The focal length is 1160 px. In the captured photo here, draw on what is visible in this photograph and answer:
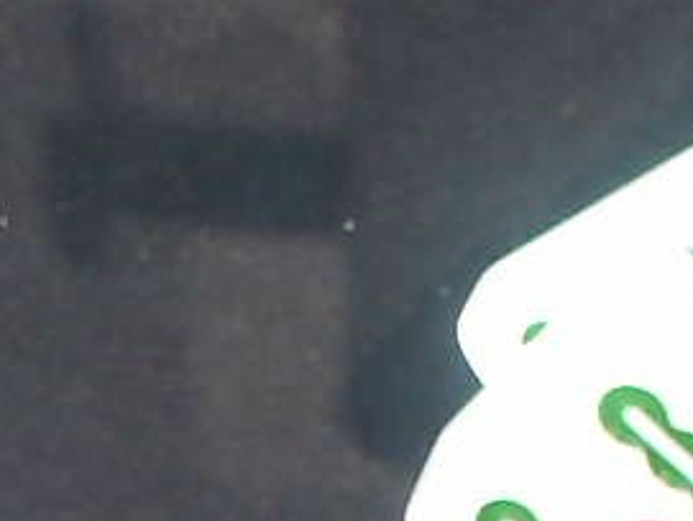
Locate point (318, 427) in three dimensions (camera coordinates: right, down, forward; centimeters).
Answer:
(-0.4, 2.2, 15.4)

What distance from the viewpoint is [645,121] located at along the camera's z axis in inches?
5.04

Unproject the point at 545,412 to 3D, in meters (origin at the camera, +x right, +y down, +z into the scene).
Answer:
(0.017, 0.013, 0.097)

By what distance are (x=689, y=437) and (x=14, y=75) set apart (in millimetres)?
97

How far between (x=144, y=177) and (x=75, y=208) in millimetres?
11

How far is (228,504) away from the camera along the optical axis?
16.2 cm

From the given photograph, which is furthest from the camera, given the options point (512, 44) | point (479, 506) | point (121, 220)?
point (121, 220)

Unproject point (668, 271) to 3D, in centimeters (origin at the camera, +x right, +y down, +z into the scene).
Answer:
(2.6, 0.1, 9.2)

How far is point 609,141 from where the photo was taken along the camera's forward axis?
0.427 feet

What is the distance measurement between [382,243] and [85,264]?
1.58 inches

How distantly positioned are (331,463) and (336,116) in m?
0.05

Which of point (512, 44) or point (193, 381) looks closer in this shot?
point (512, 44)

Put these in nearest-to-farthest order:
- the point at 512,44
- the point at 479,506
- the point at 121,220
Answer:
the point at 479,506 → the point at 512,44 → the point at 121,220

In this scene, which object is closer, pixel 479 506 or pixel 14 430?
pixel 479 506

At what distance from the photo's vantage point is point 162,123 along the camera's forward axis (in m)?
0.15

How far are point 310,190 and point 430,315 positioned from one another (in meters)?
0.02

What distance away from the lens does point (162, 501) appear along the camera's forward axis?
16.6 cm

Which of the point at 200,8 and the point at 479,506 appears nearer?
the point at 479,506

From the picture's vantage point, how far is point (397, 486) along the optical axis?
154 millimetres

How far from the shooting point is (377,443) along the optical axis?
152 mm

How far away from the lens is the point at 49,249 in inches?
6.20

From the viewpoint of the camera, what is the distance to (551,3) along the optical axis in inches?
5.03
